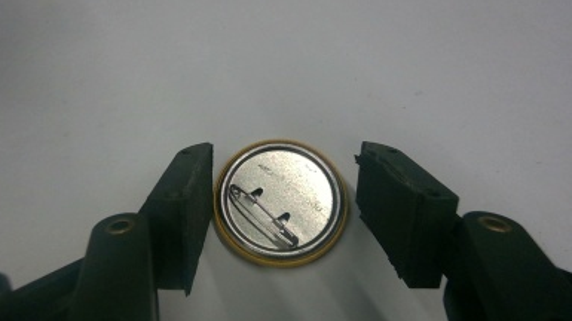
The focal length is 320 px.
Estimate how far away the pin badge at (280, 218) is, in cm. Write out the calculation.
True size ~ 4.3 cm
Endpoints: (280, 140), (280, 266)
Apparent size = 266 - 140 = 126 px
Distance from the camera = focal length * true size / apparent size = 320 * 4.3 / 126 = 10.9 cm
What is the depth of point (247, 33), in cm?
15.2
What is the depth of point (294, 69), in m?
0.14
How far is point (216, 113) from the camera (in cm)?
12.8
